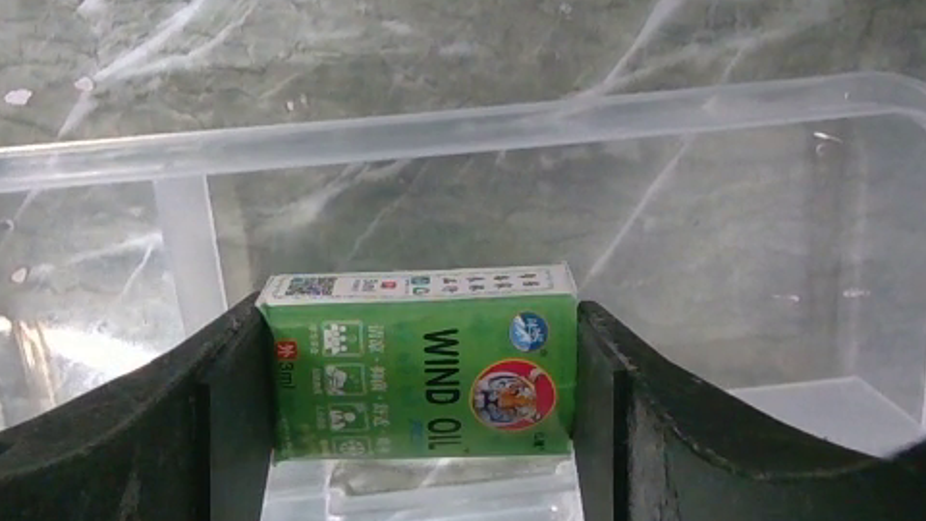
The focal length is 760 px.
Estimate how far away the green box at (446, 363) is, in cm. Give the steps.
True size ≈ 5.2 cm
Endpoints: (277, 370), (576, 358)
Apparent size = √((576 − 277)² + (370 − 358)²) = 299 px
Depth = focal length × true size / apparent size = 760 × 5.2 / 299 = 13.2 cm
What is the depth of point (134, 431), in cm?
8.2
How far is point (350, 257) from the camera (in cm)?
16.1
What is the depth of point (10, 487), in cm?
5.8
